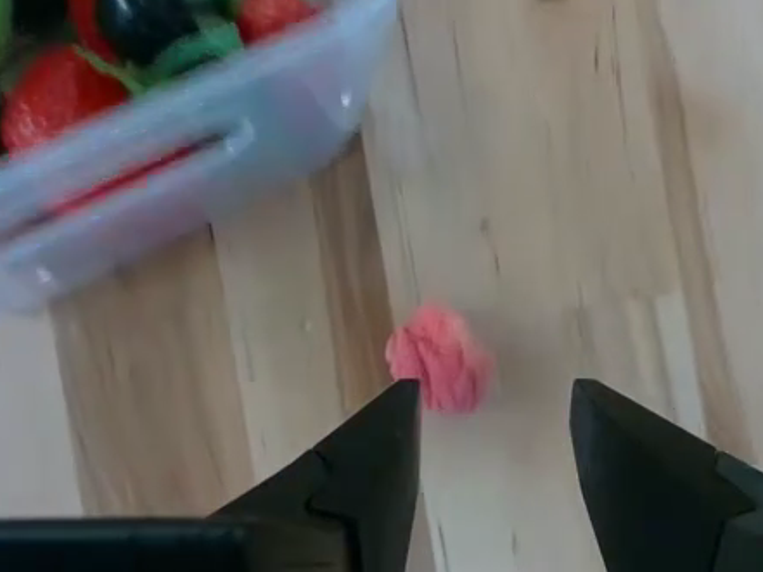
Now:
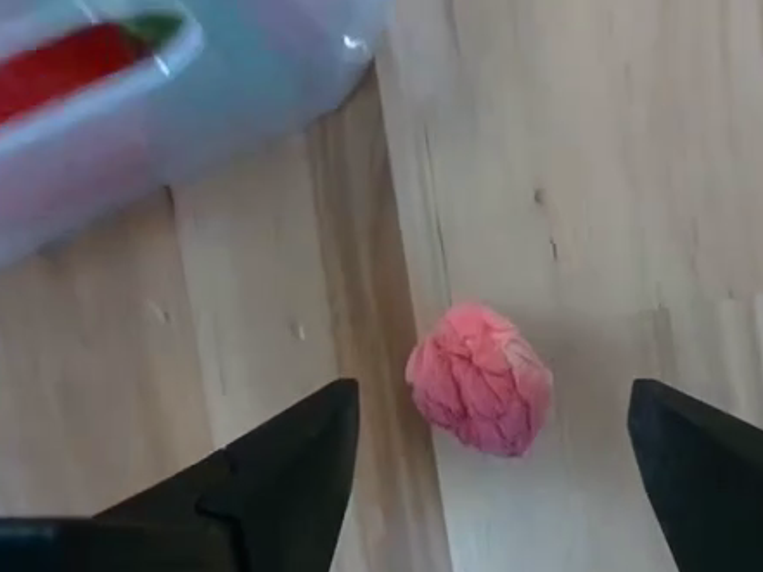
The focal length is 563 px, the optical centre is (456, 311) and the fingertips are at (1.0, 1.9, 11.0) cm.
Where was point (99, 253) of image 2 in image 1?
[158, 271]
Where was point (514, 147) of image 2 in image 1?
[465, 190]
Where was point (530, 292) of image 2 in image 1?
[477, 294]
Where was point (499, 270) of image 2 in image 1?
[455, 279]
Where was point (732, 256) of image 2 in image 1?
[635, 267]
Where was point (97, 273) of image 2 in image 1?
[157, 287]
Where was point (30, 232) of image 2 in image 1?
[113, 257]
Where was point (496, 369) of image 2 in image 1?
[449, 347]
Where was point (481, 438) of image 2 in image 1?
[439, 401]
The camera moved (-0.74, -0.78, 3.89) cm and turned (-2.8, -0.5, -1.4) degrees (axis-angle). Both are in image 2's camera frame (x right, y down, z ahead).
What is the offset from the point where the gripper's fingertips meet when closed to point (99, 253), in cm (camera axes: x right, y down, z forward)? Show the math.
Same point in image 1: (158, 271)
Lens distortion: small
Without the rotation = (158, 271) rotated by (2.8, 0.5, 1.4) degrees = (164, 236)
Disparity in x = 164 − 99 = 65 px
Pixels from centre = 164 − 456 = -292 px
Depth = (focal length × move right − pixels from centre × move ahead) / disparity = (563 × (-0.74) − (-292) × 3.89) / 65 = (-416.62 − (-1135.88)) / 65 = 719.26 / 65 = 11.1 cm
Right of the camera = (x − centre x) × depth / focal length = (99 − 456) × 11.1 / 563 = -7.0 cm
Down from the camera = (y − centre y) × depth / focal length = (253 − 311) × 11.1 / 563 = -1.1 cm
From the fingertips = (right, down, depth) − fingertips = (-7.0, -1.1, 11.1) − (1.0, 1.9, 11.0) = (-8.0, -3.0, 0.1) cm
If I closed now, would that point be between the fingertips? no
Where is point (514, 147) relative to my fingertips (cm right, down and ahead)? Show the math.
Same point in image 1: (465, 190)
Lens distortion: small
Without the rotation = (465, 190) rotated by (2.8, 0.5, 1.4) degrees = (473, 161)
Disparity in x = 473 − 514 = -41 px
Pixels from centre = 473 − 456 = 17 px
Depth = (focal length × move right − pixels from centre × move ahead) / disparity = (563 × (-0.74) − 17 × 3.89) / (-41) = (-416.62 − 66.13) / (-41) = -482.75 / (-41) = 11.8 cm
Right of the camera = (x − centre x) × depth / focal length = (514 − 456) × 11.8 / 563 = 1.2 cm
Down from the camera = (y − centre y) × depth / focal length = (147 − 311) × 11.8 / 563 = -3.4 cm
From the fingertips = (right, down, depth) − fingertips = (1.2, -3.4, 11.8) − (1.0, 1.9, 11.0) = (0.2, -5.3, 0.8) cm
If I closed now, would that point be between the fingertips? no
